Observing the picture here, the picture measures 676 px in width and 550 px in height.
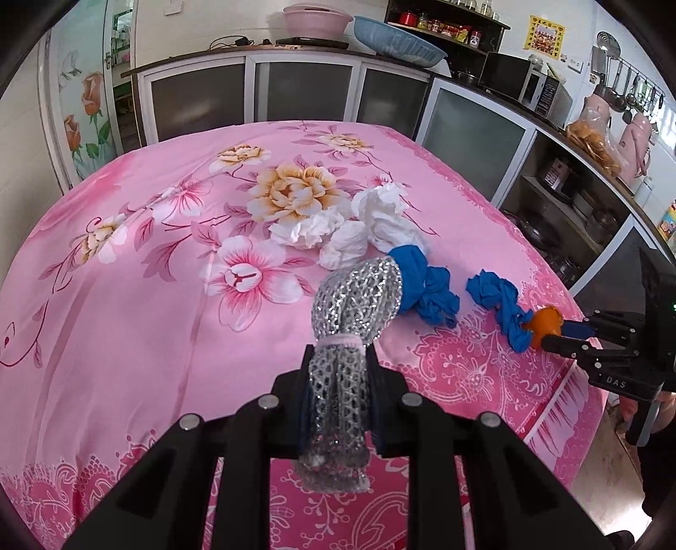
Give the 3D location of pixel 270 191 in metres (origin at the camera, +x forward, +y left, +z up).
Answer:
(0.294, 0.082, 0.117)

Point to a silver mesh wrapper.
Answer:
(350, 305)

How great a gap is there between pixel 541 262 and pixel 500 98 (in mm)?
983

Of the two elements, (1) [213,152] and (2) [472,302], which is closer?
(2) [472,302]

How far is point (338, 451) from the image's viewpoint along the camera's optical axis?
0.078 meters

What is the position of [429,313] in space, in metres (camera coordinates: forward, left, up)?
(0.191, -0.070, -0.020)

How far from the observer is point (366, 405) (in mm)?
85

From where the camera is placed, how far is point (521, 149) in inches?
30.40

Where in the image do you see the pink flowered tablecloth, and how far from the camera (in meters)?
(148,296), 0.180 meters

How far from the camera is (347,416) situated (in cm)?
8.2

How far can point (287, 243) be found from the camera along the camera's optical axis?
24.5cm

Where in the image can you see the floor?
(609, 465)

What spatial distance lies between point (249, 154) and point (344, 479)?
1.358 ft

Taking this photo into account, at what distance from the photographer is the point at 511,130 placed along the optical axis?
77.1 cm

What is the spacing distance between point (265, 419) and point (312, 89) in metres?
1.186

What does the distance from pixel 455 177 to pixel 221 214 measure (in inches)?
16.41

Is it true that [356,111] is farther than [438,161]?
Yes

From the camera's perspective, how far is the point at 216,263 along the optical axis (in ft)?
0.710

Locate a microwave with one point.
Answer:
[519,80]

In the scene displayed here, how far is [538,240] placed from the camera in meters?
1.054

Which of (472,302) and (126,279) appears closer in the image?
(126,279)
